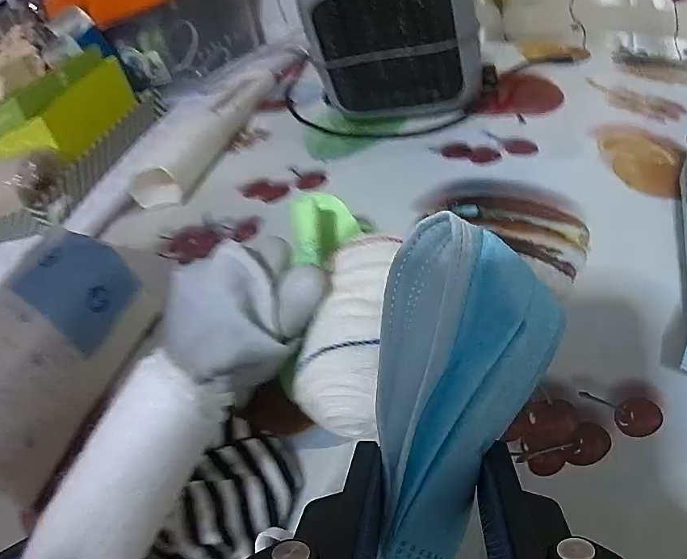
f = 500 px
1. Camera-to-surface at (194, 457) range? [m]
0.122 m
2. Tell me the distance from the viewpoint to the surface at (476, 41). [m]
0.314 m
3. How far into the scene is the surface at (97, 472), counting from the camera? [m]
0.112 m
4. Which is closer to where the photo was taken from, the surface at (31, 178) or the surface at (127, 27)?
the surface at (31, 178)
